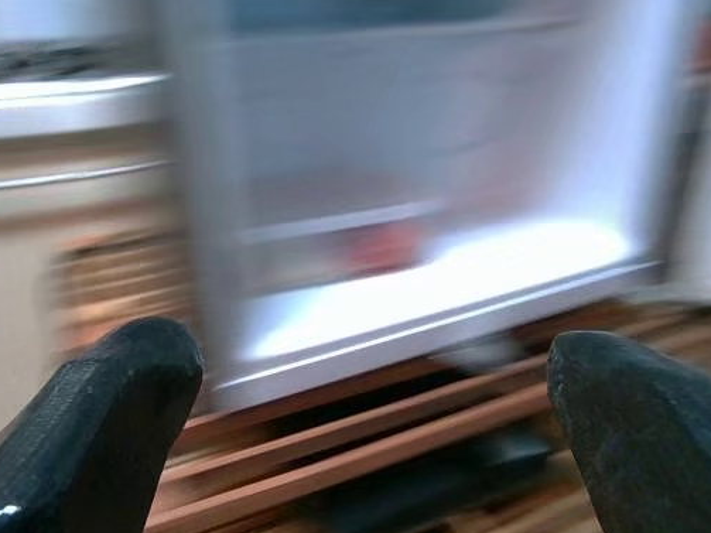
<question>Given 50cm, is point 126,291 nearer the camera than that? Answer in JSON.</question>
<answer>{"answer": false}</answer>
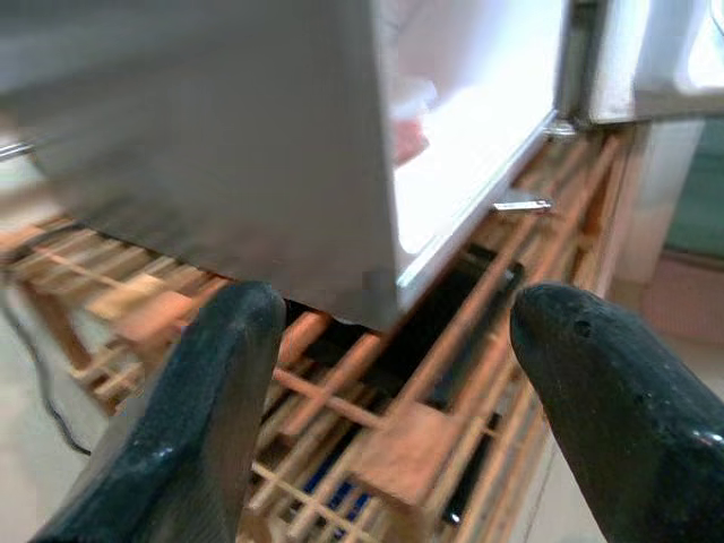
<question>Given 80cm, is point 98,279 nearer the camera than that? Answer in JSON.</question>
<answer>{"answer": true}</answer>
